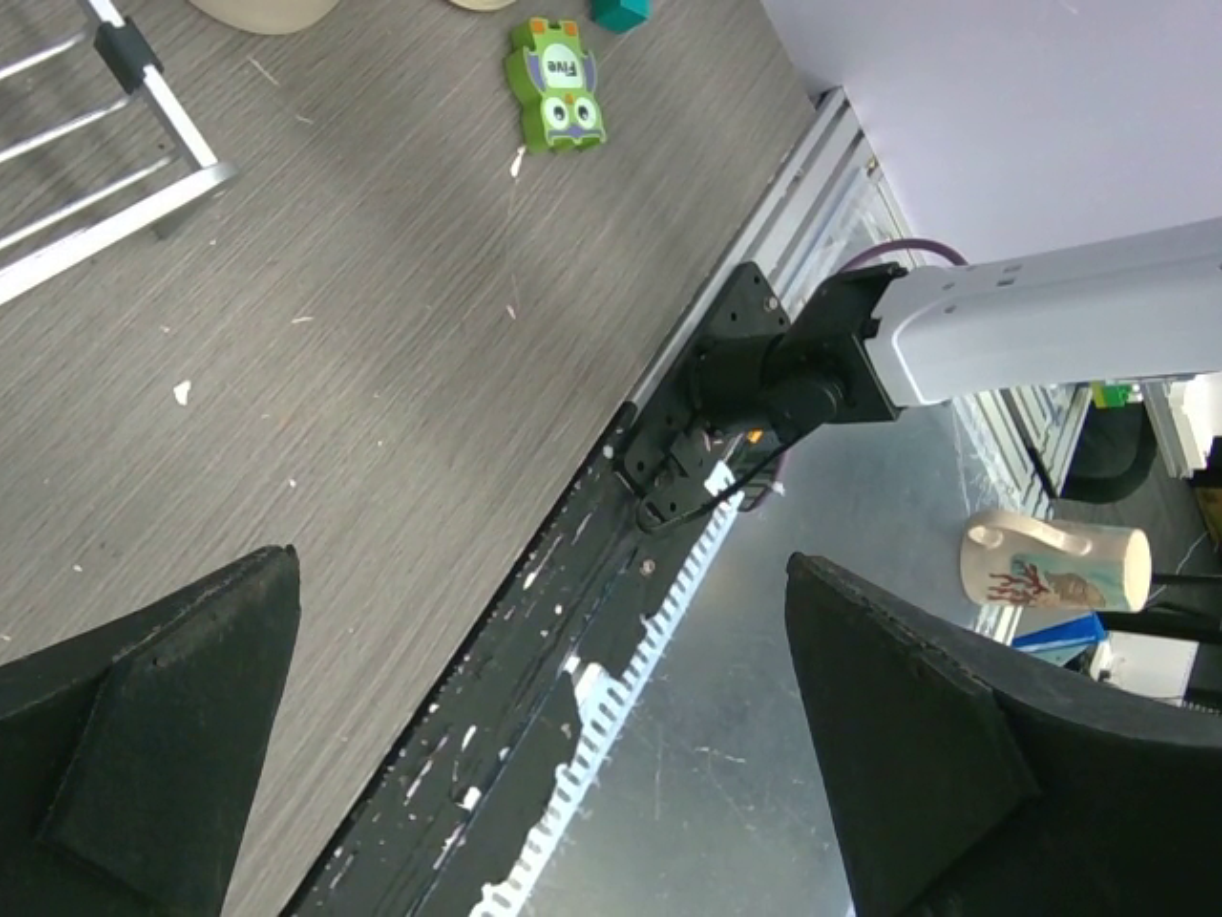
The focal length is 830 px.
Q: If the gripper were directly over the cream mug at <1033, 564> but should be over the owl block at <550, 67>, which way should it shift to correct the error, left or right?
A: Left
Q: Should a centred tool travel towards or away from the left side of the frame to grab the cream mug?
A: Away from
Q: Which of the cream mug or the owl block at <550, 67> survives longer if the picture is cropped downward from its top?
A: The cream mug
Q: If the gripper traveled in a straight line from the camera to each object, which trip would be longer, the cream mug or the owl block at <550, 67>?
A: The cream mug
